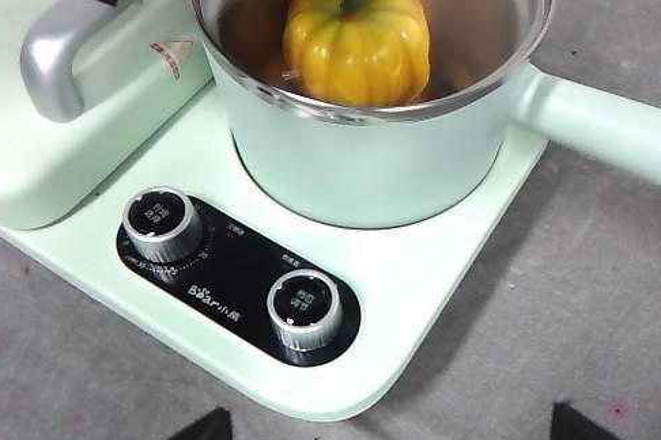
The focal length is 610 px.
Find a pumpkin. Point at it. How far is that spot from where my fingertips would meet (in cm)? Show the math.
Where the fingertips would meet: pixel (393, 426), depth ≈ 12.3 cm
Pumpkin: pixel (355, 38), depth ≈ 31.3 cm
Forward = object depth − fingertip depth = 31.3 − 12.3 = 19.0 cm
Right of the fingertips ≈ -1.8 cm
Down from the fingertips ≈ -15.2 cm
Distance = √(forward² + right² + down²) = √(19.0² + (-1.8)² + (-15.2)²) = 24.4 cm
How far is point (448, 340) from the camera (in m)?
0.352
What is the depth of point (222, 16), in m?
0.289
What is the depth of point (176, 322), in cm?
29.1
